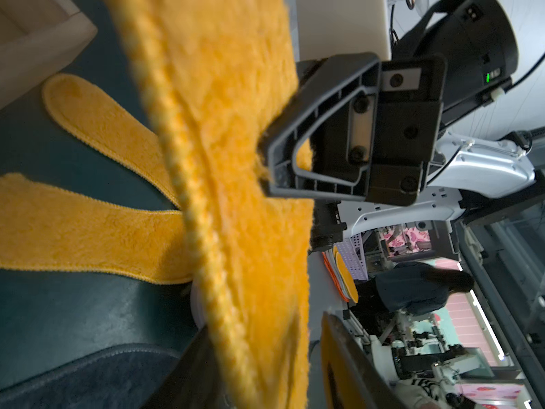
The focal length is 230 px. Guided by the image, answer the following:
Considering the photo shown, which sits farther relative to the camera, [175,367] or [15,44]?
[15,44]

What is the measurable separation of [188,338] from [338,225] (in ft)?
0.886

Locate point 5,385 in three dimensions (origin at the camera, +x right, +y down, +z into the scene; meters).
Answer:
(-0.163, 0.104, 0.146)

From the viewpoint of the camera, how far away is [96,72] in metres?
0.243

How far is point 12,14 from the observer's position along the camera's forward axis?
0.601 feet

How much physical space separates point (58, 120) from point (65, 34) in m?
0.065

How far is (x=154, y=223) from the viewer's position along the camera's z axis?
9.81 inches

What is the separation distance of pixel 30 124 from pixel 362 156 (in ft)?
0.828

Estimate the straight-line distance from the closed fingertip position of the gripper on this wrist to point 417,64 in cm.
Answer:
12.9

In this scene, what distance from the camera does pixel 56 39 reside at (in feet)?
0.558

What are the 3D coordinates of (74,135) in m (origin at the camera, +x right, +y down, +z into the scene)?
(-0.182, -0.059, 0.210)

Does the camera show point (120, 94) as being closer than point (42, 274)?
No

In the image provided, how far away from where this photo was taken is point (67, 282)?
0.182 m

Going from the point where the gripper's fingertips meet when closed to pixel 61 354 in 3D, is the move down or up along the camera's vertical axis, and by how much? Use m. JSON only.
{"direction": "down", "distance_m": 0.054}

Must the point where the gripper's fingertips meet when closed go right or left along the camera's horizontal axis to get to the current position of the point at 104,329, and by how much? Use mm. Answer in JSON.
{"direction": "left", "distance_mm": 140}

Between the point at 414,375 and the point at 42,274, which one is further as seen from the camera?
the point at 414,375

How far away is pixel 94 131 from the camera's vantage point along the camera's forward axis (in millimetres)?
222

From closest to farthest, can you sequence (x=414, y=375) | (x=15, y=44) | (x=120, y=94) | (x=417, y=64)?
(x=417, y=64)
(x=15, y=44)
(x=120, y=94)
(x=414, y=375)

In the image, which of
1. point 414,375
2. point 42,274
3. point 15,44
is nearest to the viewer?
point 15,44

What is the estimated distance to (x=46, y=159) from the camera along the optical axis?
18.9 centimetres

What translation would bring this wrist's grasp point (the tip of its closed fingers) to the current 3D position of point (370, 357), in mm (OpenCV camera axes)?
(376, 499, 795)

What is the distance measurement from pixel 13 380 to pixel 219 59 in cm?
22.5

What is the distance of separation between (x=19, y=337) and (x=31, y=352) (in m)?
0.012

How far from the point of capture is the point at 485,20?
0.496 feet

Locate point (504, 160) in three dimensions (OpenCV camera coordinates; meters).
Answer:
(0.312, -0.055, 0.301)

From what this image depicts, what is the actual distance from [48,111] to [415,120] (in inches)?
10.99

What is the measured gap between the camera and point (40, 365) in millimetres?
160
